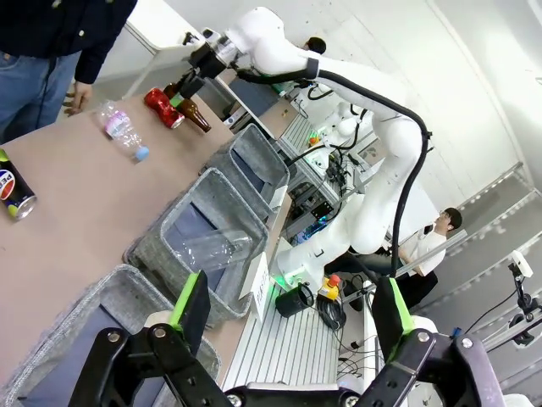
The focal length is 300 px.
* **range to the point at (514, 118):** 245.7 cm
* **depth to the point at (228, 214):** 70.0 cm
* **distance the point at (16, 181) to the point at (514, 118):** 377.4 cm
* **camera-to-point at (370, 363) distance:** 90.9 cm
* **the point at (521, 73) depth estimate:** 198.1 cm
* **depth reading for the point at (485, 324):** 208.5 cm
